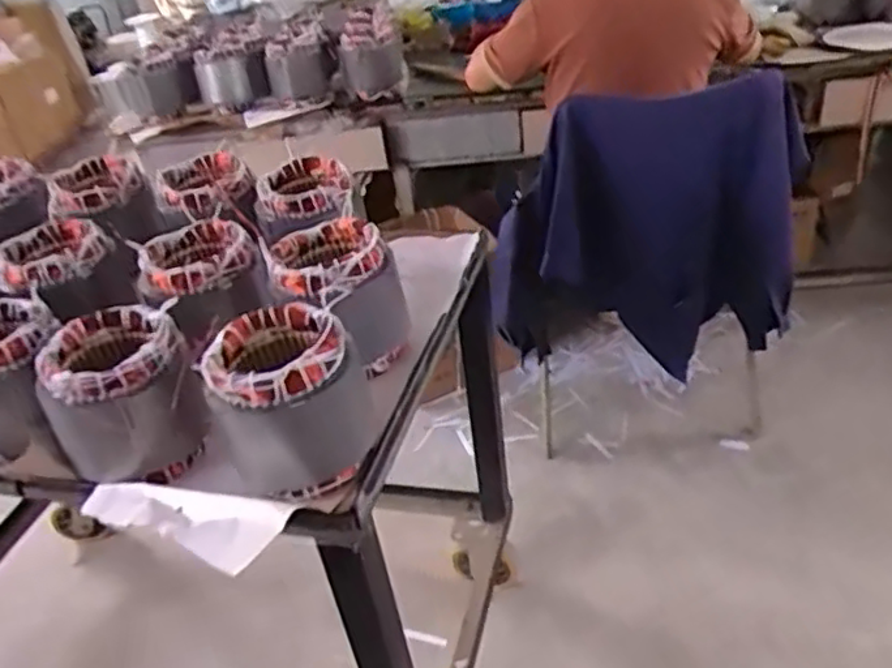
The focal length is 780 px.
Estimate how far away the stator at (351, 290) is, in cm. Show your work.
Edges: (318, 223), (369, 377)
Actual span ≈ 20.4 cm
Span in pixels = √((369 − 318)² + (377 − 223)²) = 162 px
Depth = focal length × actual span / span in pixels = 780 × 20.4 / 162 = 98.2 cm
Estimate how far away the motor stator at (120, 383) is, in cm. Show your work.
Edges: (120, 306), (120, 481)
Actual span ≈ 19.3 cm
Span in pixels = 481 − 306 = 175 px
Depth = focal length × actual span / span in pixels = 780 × 19.3 / 175 = 86.0 cm
